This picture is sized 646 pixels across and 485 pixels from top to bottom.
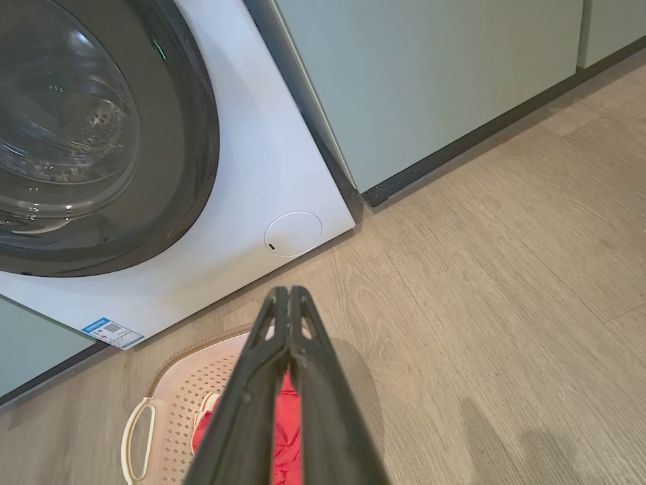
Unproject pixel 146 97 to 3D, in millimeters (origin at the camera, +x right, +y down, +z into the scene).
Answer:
(-211, -174, 373)

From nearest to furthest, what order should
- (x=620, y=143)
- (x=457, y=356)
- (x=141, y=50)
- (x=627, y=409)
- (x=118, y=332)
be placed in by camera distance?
(x=141, y=50)
(x=627, y=409)
(x=457, y=356)
(x=620, y=143)
(x=118, y=332)

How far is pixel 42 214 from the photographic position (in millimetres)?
449

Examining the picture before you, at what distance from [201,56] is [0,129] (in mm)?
297

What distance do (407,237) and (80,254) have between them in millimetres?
553

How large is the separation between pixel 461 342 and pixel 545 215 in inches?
9.74

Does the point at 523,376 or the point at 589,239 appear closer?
the point at 523,376

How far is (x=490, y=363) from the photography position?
46.1 centimetres

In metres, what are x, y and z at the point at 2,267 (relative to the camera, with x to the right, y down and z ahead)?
(-0.488, 0.039, 0.445)

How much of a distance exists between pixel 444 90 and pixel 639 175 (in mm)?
316

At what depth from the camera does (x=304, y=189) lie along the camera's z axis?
0.558 meters

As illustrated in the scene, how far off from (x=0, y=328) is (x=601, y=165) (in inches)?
43.95

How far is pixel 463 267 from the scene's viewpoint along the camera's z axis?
0.556 meters

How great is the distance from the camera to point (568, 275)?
488mm

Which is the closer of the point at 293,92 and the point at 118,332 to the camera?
the point at 293,92

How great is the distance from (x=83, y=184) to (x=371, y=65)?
1.476ft

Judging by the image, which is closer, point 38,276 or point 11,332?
point 38,276

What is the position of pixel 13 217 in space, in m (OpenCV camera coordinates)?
(-0.457, -0.037, 0.435)

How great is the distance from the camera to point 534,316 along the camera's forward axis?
473mm

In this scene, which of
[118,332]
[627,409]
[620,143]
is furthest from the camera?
[118,332]

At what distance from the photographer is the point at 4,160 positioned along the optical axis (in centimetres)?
40.6

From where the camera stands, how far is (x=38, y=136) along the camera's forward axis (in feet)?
1.314

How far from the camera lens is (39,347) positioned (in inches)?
25.26
